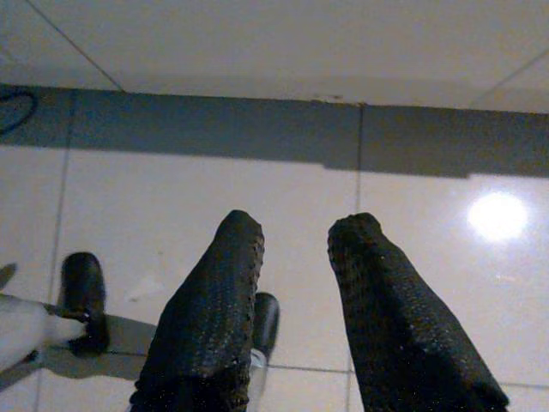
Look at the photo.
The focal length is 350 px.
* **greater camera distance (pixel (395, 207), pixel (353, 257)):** pixel (395, 207)
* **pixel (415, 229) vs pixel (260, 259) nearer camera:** pixel (260, 259)
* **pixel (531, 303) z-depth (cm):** 61.1
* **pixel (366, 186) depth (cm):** 63.6
